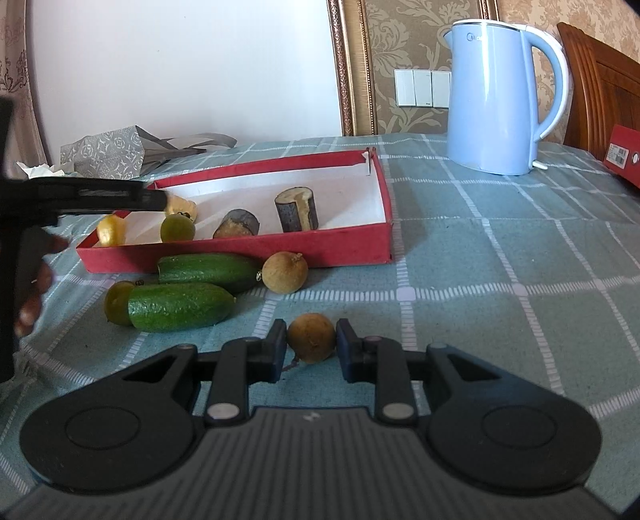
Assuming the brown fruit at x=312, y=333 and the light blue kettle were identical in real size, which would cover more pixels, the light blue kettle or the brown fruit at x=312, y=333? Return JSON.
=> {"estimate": "the brown fruit"}
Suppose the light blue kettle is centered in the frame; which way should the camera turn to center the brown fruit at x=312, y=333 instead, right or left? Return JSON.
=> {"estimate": "left"}
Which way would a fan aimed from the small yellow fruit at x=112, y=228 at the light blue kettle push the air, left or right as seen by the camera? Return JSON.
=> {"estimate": "right"}
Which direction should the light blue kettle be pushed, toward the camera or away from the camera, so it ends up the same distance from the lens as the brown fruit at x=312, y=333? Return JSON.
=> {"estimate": "toward the camera"}
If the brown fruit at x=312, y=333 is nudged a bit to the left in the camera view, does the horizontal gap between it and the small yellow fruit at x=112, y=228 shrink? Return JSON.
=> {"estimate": "yes"}
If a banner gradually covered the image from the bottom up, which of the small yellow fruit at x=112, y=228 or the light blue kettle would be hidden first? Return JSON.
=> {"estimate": "the small yellow fruit"}
